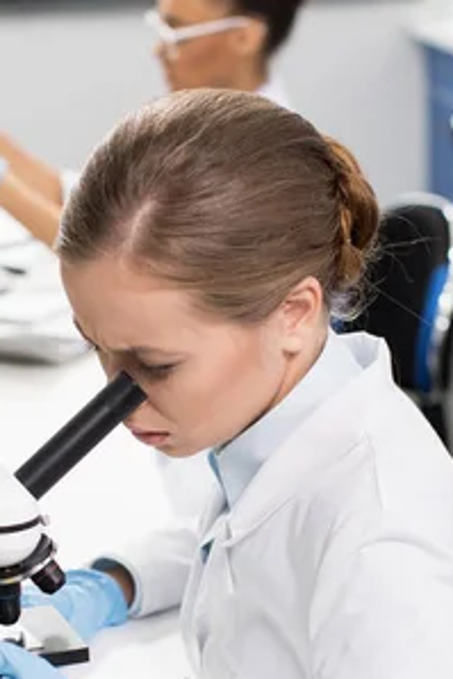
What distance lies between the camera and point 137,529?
1855 millimetres

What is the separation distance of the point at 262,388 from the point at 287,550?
4.8 inches

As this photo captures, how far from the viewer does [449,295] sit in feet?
8.88

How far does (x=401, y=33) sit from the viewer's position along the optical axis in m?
5.61

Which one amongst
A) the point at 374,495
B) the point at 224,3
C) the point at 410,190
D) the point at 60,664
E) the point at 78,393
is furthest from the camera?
the point at 410,190

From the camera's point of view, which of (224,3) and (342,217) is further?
(224,3)

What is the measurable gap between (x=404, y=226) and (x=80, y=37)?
2.95 metres

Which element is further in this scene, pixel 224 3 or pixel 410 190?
pixel 410 190

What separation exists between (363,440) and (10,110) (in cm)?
435

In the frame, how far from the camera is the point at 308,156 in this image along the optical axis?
1.30 m

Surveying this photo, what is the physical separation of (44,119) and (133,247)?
4.31 meters

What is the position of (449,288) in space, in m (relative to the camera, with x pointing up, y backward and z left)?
(0.08, -2.70, -0.34)

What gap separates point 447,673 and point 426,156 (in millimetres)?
4671

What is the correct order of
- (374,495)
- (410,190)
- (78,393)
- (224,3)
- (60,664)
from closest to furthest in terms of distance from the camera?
(374,495) → (60,664) → (78,393) → (224,3) → (410,190)

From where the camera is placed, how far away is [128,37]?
5.46m

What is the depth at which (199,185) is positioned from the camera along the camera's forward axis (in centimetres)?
124

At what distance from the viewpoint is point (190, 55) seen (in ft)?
9.75

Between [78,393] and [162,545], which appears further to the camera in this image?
[78,393]

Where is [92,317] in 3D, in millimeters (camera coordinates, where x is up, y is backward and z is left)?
(16, -1262, 98)

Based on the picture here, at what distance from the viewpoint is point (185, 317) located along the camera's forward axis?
4.04 ft

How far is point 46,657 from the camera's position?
143cm

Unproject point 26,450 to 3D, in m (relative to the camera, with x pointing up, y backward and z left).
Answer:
(-0.14, -2.12, 0.25)

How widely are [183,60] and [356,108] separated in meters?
2.71
